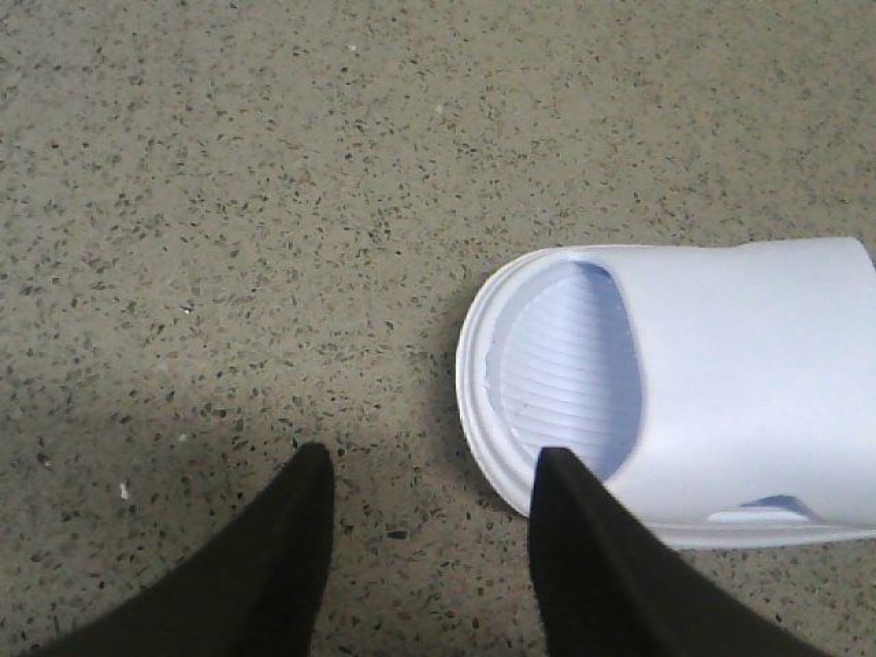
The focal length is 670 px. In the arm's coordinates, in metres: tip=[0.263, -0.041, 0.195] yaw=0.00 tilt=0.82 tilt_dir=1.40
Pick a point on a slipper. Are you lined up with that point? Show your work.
Slipper: at (704, 375)
Where the gripper would land, going straight down: (369, 545)
Offset right in the image ≈ 0.083 m
Offset up in the image ≈ 0.043 m
Image right, in the arm's axes = (cos(yaw), sin(yaw)) = (cos(0.00), sin(0.00)) = (1.000, 0.000)
Image up, in the arm's axes = (-sin(yaw), cos(yaw)) = (0.000, 1.000)
Move = offset right × image right + offset up × image up = 0.083 × (1.000, 0.000) + 0.043 × (0.000, 1.000) = (0.083, 0.043) m
Goal = tip + move = (0.263, -0.041) + (0.083, 0.043) = (0.346, 0.002) m
Length of the move = √(0.083² + 0.043²) = 0.093 m
Lined up (within 0.02 m)? 0.093 ≥ 0.02, so no
